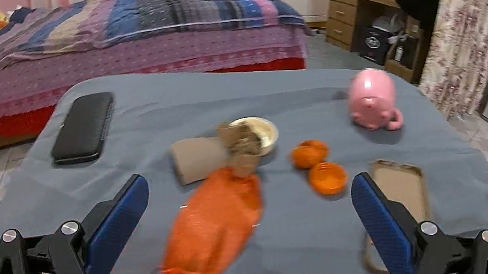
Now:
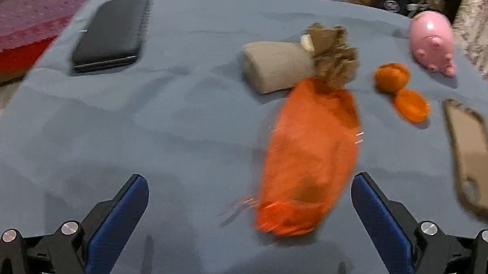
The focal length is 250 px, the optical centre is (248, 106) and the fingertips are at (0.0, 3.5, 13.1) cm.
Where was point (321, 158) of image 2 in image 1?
[207, 239]
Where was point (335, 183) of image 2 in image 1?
[223, 256]
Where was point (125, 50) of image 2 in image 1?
[89, 150]
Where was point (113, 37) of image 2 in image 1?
[81, 137]
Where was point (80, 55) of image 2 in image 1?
[57, 151]
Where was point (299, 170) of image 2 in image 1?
[190, 247]
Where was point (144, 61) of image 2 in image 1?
[104, 157]
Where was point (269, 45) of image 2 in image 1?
[189, 143]
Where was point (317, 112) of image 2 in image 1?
[220, 199]
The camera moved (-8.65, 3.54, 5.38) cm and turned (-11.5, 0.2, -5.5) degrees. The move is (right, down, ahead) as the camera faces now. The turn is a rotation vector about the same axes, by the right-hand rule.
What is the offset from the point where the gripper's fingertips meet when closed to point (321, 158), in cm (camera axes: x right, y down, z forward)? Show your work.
Match in image 1: (207, 239)
Lens distortion: too large to triangulate
Depth by eye ~ 14.4 cm
Right of the camera ~ 4.4 cm
Down from the camera ~ 3.1 cm
From the fingertips = (right, down, depth) - fingertips = (4.4, 3.1, 14.4) - (0.0, 3.5, 13.1) = (4.4, -0.4, 1.3) cm
Between the fingers? maybe
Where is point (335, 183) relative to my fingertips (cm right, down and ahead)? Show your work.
Match in image 1: (223, 256)
Lens distortion: too large to triangulate
Depth by eye ~ 14.5 cm
Right of the camera ~ 5.4 cm
Down from the camera ~ 4.8 cm
From the fingertips = (right, down, depth) - fingertips = (5.4, 4.8, 14.5) - (0.0, 3.5, 13.1) = (5.4, 1.3, 1.4) cm
Between the fingers? no
